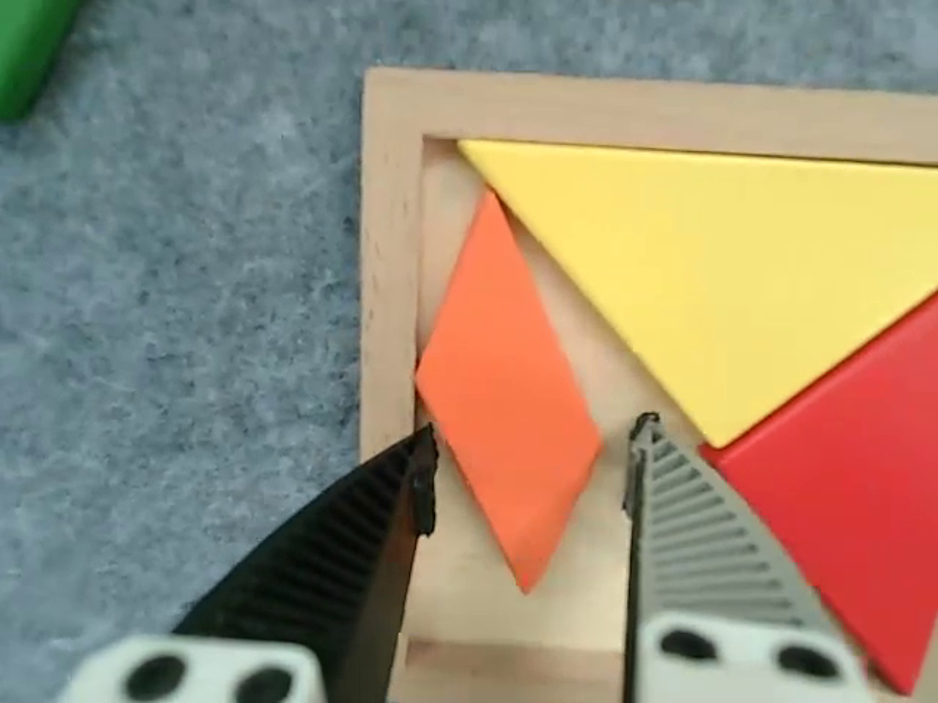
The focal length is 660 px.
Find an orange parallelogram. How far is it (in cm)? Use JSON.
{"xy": [504, 382], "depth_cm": 11.7}
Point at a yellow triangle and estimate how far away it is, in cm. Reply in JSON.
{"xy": [732, 279], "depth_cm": 10.7}
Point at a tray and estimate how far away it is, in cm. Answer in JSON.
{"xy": [387, 264], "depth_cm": 11.1}
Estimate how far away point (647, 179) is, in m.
0.103
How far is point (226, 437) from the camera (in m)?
0.127
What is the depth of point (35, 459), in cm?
12.9
